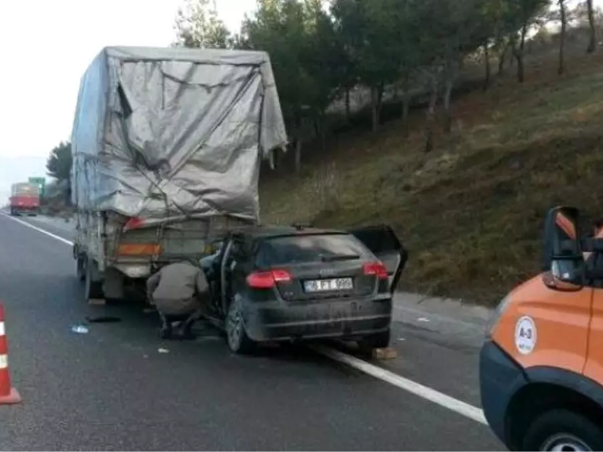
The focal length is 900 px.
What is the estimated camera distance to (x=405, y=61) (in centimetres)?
4183

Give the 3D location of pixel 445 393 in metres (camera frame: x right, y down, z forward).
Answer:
(1.23, 1.42, 7.69)

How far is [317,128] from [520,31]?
42.2ft

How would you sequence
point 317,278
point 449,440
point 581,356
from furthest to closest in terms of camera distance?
point 317,278, point 449,440, point 581,356

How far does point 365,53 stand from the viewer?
150 ft

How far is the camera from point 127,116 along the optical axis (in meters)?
12.0

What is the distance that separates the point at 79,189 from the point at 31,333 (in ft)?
14.8

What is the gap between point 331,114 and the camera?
56100mm

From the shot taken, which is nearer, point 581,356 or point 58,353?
point 581,356

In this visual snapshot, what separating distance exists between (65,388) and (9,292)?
303 inches

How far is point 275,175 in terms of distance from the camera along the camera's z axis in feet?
163

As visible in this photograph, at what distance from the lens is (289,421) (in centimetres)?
669

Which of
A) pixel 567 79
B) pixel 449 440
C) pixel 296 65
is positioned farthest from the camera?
pixel 296 65

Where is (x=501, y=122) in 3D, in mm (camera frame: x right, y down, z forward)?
(7522, -3908, 34114)

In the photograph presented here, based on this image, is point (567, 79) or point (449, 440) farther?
point (567, 79)

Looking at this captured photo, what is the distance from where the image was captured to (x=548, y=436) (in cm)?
432

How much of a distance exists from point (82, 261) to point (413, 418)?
34.3ft

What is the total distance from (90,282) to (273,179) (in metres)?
35.4

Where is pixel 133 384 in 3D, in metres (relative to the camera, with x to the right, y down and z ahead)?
(-1.49, 1.41, 7.98)

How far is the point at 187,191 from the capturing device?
40.1 feet

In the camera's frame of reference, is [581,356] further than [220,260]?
No

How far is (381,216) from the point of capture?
2167 centimetres

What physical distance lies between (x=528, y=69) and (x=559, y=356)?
46.6 meters
